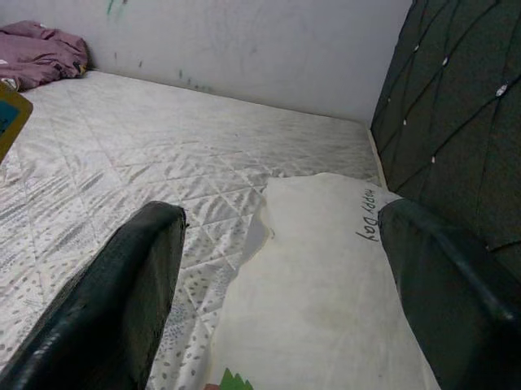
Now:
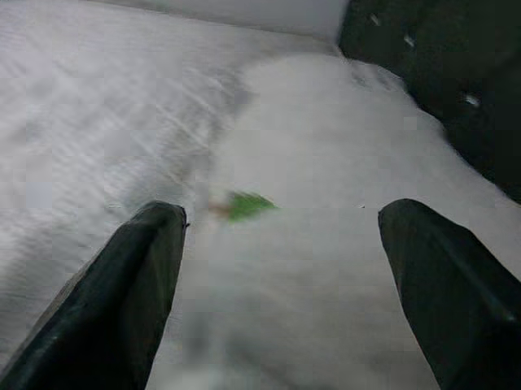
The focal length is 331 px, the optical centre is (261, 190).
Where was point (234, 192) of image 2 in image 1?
[232, 371]
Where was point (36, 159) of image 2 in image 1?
[75, 267]
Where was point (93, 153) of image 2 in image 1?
hidden
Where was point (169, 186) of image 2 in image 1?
[187, 306]
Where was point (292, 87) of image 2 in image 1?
[305, 233]
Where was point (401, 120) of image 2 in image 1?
hidden
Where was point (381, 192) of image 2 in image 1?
out of view
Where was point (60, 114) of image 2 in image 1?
[103, 213]
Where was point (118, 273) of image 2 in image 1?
on the gripper
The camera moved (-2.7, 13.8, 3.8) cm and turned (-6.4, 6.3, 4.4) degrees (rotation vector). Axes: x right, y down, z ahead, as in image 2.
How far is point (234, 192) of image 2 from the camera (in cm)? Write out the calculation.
Match in image 1: (232, 371)
Lens distortion: small
Corrected for the turn = (232, 371) rotated by (6.4, -6.3, -4.4) degrees = (209, 330)
Parallax in y = 330 − 192 = 138 px
Pixels from centre = 330 − 190 = 140 px
Depth = (focal length × move down − pixels from centre × move ahead) / parallax = (331 × 13.8 − 140 × 3.8) / 138 = (4567.8 − 532) / 138 = 4035.8 / 138 = 29.2 cm
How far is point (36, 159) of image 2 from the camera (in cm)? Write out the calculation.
Match in image 1: (75, 267)
Lens distortion: small
Corrected for the turn = (75, 267) rotated by (6.4, -6.3, -4.4) degrees = (34, 249)
Parallax in y = 249 − 159 = 90 px
Pixels from centre = 249 − 190 = 59 px
Depth = (focal length × move down − pixels from centre × move ahead) / parallax = (331 × 13.8 − 59 × 3.8) / 90 = (4567.8 − 224.2) / 90 = 4343.6 / 90 = 48.3 cm
